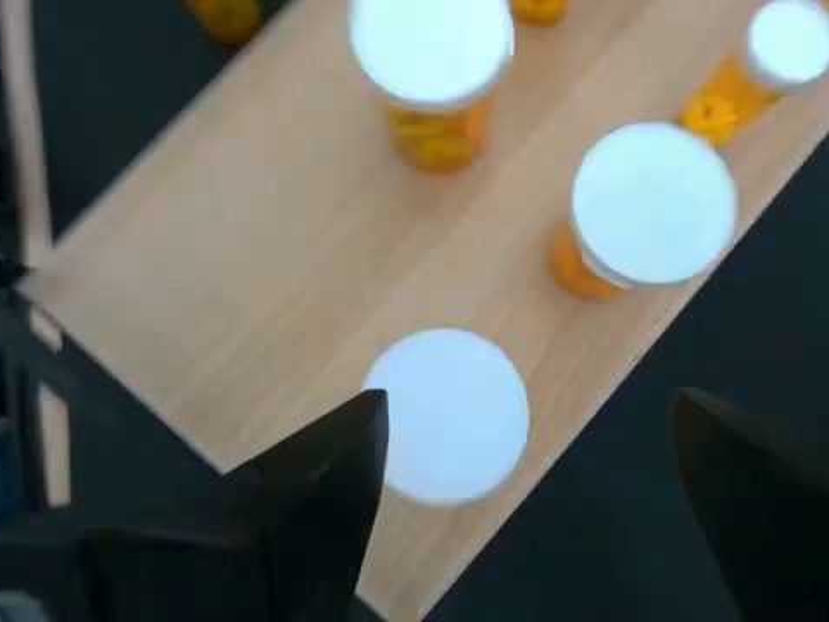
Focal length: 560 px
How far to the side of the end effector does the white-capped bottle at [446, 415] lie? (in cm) Left 1.8 cm
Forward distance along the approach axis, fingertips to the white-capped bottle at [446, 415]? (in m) 0.029 m
